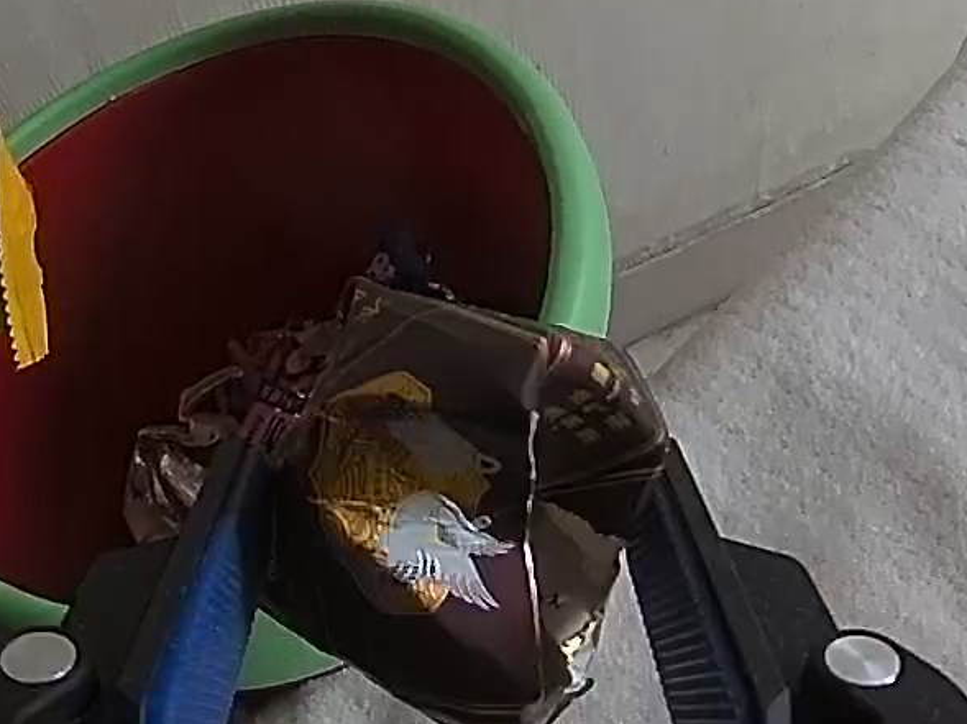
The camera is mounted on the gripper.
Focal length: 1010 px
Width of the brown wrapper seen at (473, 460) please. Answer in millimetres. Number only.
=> 39
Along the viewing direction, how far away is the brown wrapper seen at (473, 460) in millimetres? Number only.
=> 108
